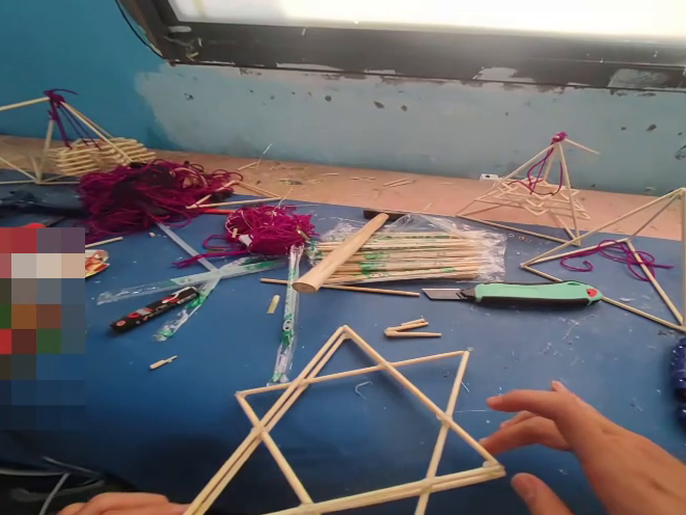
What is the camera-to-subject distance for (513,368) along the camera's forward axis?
0.931ft

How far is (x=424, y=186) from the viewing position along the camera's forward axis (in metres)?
0.605

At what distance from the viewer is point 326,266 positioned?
35.7 centimetres

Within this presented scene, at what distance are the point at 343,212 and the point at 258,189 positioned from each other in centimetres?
19.5

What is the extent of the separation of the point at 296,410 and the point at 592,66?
0.720 meters

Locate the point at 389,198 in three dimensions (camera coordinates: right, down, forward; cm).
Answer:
(8.4, -13.8, 57.3)

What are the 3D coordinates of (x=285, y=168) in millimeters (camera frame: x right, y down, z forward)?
(-109, -243, 714)

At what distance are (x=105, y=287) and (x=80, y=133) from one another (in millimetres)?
422

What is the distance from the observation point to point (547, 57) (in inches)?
17.78

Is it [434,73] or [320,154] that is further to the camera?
[320,154]

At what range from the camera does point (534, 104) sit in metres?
0.504

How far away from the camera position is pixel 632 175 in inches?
21.36

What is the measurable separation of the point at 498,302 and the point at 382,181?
0.403 m

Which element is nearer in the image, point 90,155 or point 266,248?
point 266,248

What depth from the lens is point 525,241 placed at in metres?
0.429

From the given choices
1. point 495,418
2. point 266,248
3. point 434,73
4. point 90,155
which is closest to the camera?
point 495,418

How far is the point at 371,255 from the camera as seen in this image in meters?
0.415

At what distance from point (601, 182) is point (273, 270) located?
2.189 ft

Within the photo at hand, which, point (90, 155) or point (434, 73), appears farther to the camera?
point (90, 155)

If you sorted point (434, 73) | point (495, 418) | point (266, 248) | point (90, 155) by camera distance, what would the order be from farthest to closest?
1. point (90, 155)
2. point (434, 73)
3. point (266, 248)
4. point (495, 418)

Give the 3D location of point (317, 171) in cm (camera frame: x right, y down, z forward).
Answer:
(-4.5, -23.5, 69.7)

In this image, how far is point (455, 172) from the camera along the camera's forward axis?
0.657 m

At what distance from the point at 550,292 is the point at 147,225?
1.844ft
